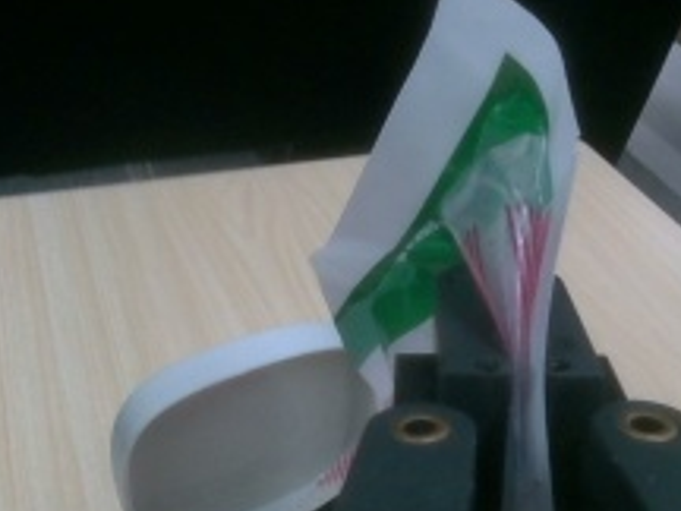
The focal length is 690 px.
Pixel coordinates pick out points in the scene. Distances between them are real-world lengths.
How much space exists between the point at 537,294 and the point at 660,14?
1.261 meters

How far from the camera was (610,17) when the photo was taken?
1.107 meters

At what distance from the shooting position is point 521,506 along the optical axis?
7.3cm

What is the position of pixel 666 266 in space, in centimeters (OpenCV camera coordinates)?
(25.4, 0.8, 50.6)

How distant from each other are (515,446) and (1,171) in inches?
35.37

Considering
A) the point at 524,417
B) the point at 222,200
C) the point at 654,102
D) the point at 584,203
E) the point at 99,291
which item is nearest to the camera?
the point at 524,417

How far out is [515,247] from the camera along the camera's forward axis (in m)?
0.092

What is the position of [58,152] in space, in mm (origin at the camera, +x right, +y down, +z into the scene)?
(-333, -122, 868)

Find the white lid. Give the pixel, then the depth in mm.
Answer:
(234, 436), 188 mm

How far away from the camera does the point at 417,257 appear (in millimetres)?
120

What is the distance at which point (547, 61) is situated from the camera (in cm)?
9.6

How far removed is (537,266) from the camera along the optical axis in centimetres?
8.9

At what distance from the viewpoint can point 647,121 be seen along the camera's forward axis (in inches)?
77.11

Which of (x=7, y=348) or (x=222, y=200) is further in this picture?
(x=222, y=200)

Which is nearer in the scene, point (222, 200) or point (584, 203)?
point (222, 200)

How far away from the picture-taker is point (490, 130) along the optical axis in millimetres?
103

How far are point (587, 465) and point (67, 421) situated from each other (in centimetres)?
34.3

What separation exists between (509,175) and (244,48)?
2.649 feet
